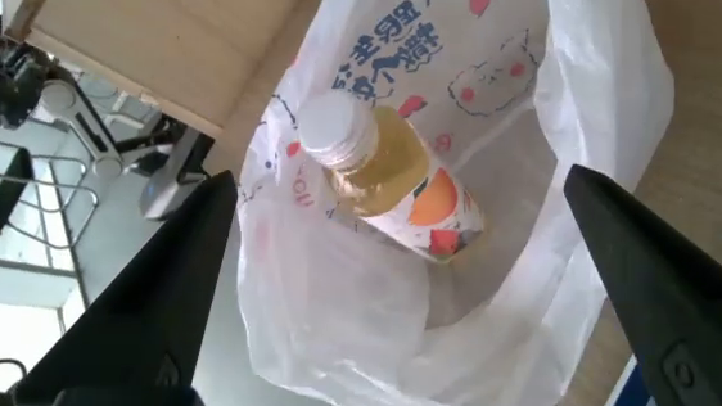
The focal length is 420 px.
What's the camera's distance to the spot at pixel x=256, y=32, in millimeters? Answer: ~615 millimeters.
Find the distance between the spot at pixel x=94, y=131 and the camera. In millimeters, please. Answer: ~1603 millimeters.
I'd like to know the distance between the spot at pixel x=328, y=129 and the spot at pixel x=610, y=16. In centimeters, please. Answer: ~16.8 centimeters.
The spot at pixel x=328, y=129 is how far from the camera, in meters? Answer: ~0.241 meters.
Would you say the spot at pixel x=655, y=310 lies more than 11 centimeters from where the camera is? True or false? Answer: False.
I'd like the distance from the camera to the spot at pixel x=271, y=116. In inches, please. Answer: ~11.0 inches.
